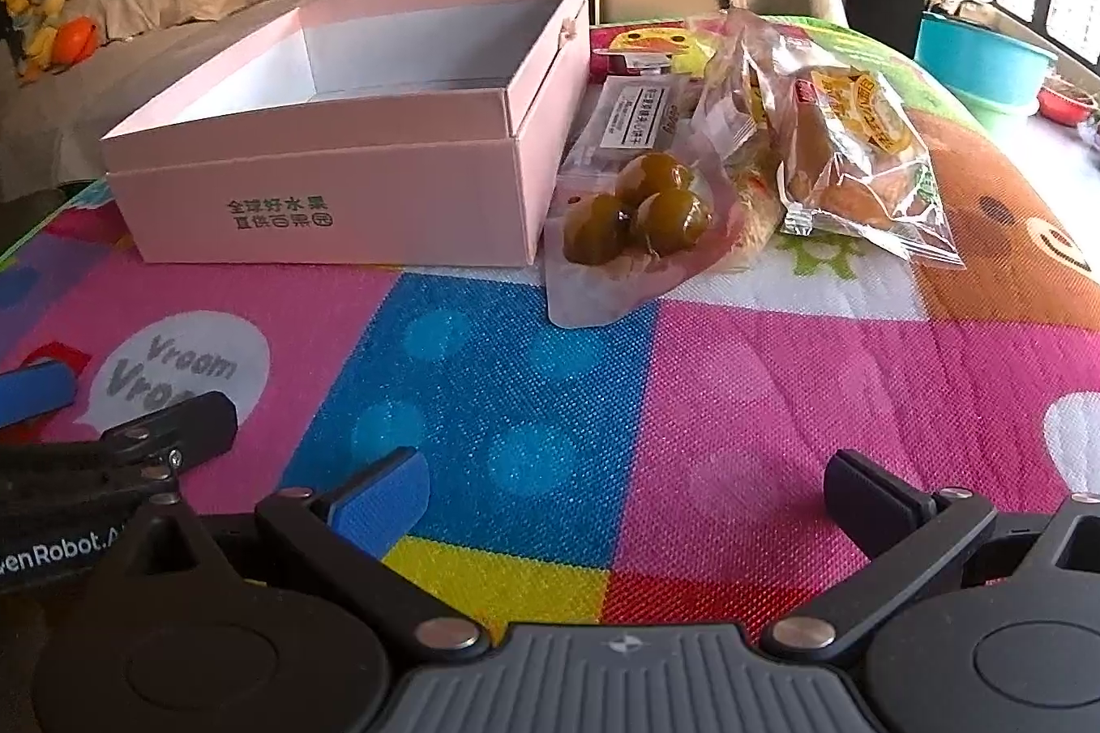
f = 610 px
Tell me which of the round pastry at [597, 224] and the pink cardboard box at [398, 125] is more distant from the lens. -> The round pastry
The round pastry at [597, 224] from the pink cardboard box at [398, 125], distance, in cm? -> 7.6 cm
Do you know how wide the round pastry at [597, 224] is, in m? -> 0.024 m
